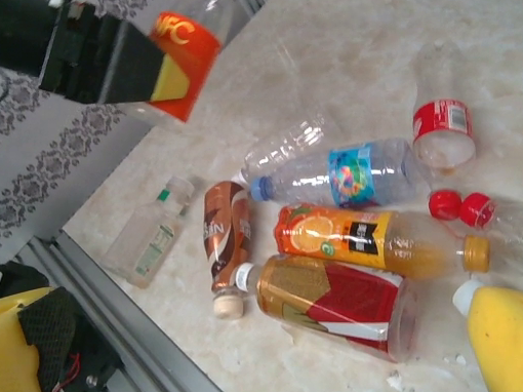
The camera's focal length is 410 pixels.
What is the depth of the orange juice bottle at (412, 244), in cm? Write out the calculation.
Physical span ≈ 19.9 cm
Endpoints: (279, 218), (488, 260)
Apparent span = √((488 − 279)² + (260 − 218)²) = 213 px
Depth = focal length × physical span ÷ apparent span = 410 × 19.9 ÷ 213 = 38.3 cm
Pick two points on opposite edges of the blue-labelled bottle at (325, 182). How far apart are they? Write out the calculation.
Physical span ≈ 20.2 cm
Endpoints: (253, 196), (420, 165)
Apparent span = √((420 − 253)² + (196 − 165)²) = 170 px
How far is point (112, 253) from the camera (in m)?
0.547
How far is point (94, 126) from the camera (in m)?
0.821
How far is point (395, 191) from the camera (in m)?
0.423
